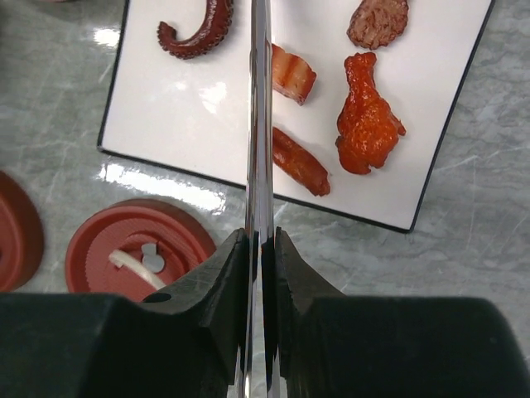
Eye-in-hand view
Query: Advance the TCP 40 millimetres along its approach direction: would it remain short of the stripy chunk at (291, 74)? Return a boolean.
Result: True
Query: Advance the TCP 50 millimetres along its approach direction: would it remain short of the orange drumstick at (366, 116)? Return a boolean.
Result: True
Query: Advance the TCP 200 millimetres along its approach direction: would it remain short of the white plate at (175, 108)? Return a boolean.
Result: False
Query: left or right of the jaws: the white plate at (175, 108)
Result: left
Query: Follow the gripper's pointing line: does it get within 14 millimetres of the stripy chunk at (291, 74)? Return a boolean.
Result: False
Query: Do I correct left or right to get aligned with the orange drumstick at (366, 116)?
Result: right
